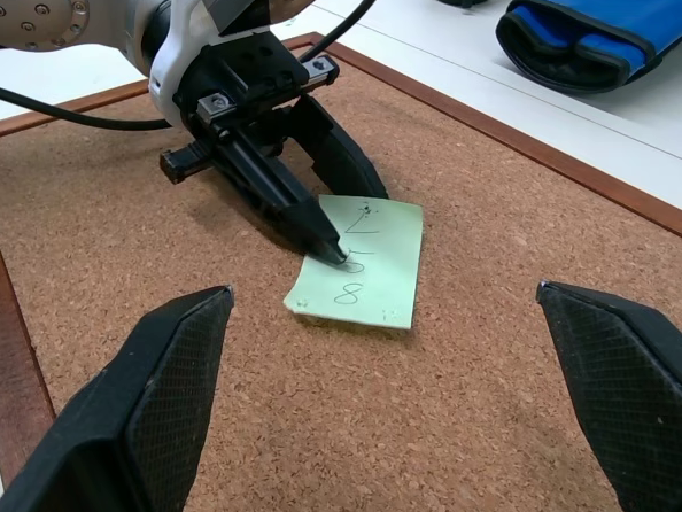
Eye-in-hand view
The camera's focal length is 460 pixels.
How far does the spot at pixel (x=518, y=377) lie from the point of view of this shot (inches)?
That's 6.3 inches.
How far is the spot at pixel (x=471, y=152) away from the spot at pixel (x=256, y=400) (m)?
About 0.187 metres apart.
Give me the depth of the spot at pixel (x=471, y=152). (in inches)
It's roughly 10.3 inches from the lens.
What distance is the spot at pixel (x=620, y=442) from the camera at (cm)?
I'd say 7.3 centimetres.
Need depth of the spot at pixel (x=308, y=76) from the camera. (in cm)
20.5 centimetres, roughly.
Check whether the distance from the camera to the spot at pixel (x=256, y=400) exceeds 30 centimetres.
nope
